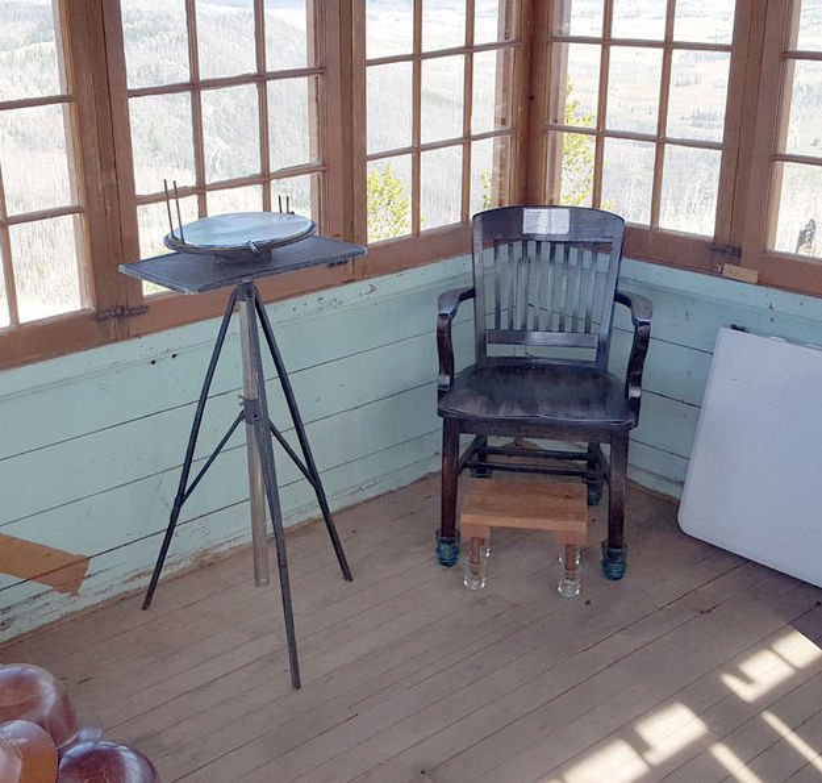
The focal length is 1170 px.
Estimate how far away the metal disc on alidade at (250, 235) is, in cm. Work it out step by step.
Endpoints: (165, 237), (316, 230)
True size ≈ 38.9 cm
Size in pixels = sqrt((316 - 165)^2 + (237 - 230)^2) = 151 px
Depth = focal length * true size / size in pixels = 1170 * 38.9 / 151 = 301.4 cm
